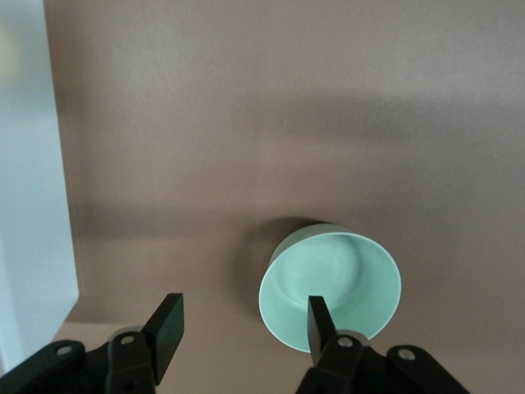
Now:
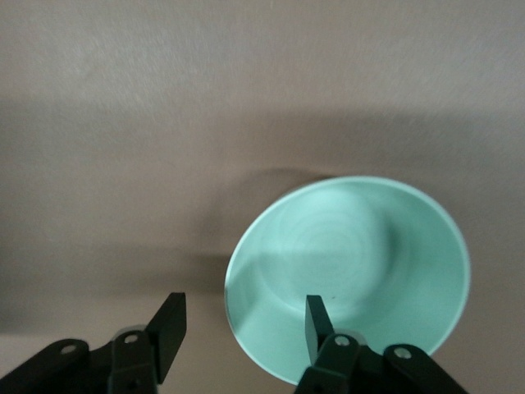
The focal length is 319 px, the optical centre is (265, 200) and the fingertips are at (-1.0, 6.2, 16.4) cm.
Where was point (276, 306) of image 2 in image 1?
[286, 302]
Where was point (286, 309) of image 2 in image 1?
[293, 305]
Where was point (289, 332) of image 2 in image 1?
[295, 320]
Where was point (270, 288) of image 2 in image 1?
[282, 291]
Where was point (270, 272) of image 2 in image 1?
[281, 280]
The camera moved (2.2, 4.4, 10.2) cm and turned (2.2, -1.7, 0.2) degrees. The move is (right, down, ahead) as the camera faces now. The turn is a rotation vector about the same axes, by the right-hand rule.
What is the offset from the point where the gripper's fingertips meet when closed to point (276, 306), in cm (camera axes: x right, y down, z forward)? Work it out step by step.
Same point in image 1: (286, 302)
Lens distortion: small
Corrected for the turn = (286, 302) rotated by (-2.2, 1.7, -0.2) degrees = (296, 316)
Parallax in x = 296 - 276 = 20 px
Pixels from centre = 296 - 265 = 31 px
Depth = (focal length × move right - pixels from centre × move ahead) / parallax = (319 × 2.2 - 31 × 10.2) / 20 = (701.8 - 316.2) / 20 = 385.6 / 20 = 19.3 cm
Right of the camera = (x - centre x) × depth / focal length = (276 - 265) × 19.3 / 319 = 0.7 cm
Down from the camera = (y - centre y) × depth / focal length = (306 - 200) × 19.3 / 319 = 6.4 cm
Offset = (right, down, depth) - fingertips = (0.7, 6.4, 19.3) - (-1.0, 6.2, 16.4) = (1.7, 0.2, 2.9) cm
Between the fingers? no
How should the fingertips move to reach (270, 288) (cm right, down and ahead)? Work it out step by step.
Same point in image 1: (282, 291)
Lens distortion: small
Corrected for the turn = (282, 291) rotated by (-2.2, 1.7, -0.2) degrees = (292, 305)
Parallax in x = 292 - 270 = 22 px
Pixels from centre = 292 - 265 = 27 px
Depth = (focal length × move right - pixels from centre × move ahead) / parallax = (319 × 2.2 - 27 × 10.2) / 22 = (701.8 - 275.4) / 22 = 426.4 / 22 = 19.4 cm
Right of the camera = (x - centre x) × depth / focal length = (270 - 265) × 19.4 / 319 = 0.3 cm
Down from the camera = (y - centre y) × depth / focal length = (288 - 200) × 19.4 / 319 = 5.4 cm
Offset = (right, down, depth) - fingertips = (0.3, 5.4, 19.4) - (-1.0, 6.2, 16.4) = (1.3, -0.8, 3.0) cm
Between the fingers? no
